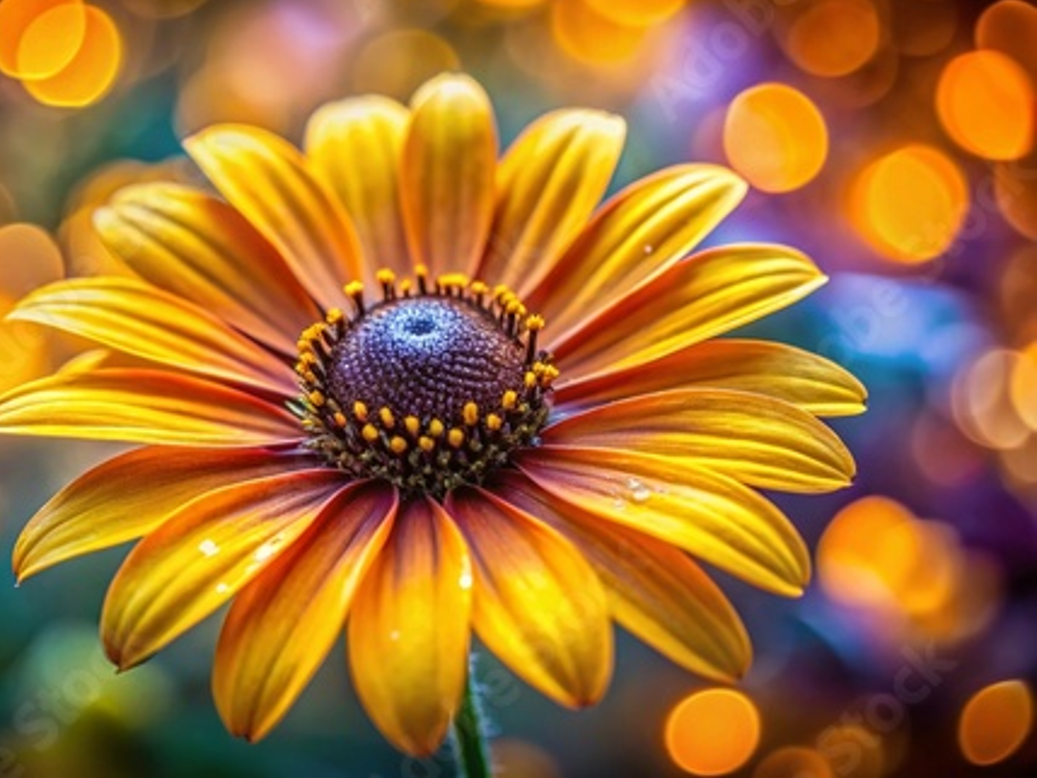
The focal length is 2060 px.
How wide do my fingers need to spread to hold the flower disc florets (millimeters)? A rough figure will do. 22mm
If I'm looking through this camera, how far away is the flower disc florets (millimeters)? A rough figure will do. 181mm
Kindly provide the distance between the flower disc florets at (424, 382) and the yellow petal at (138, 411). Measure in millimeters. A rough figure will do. 25mm
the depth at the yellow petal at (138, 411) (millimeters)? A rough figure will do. 174mm
